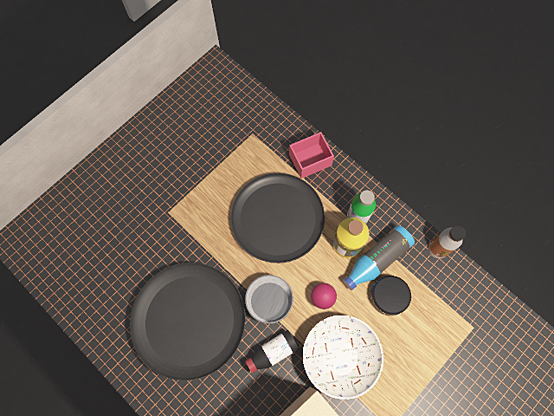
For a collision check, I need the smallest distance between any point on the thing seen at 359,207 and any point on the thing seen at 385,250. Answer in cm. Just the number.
5
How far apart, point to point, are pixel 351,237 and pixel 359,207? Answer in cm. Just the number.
7
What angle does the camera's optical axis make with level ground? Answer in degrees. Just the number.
72
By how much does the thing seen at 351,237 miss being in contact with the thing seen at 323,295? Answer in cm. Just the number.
8
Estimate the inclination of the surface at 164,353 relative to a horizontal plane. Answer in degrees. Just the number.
1
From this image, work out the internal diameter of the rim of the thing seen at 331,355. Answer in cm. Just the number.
16
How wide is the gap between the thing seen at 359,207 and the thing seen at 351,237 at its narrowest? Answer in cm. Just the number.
1
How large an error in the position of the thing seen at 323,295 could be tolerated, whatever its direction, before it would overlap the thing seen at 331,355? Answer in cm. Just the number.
3
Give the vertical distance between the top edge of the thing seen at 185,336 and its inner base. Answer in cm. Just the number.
2
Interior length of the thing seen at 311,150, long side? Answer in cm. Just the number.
8
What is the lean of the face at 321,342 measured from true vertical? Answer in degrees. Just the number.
45
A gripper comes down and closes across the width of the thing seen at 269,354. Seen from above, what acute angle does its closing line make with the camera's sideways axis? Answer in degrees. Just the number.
61
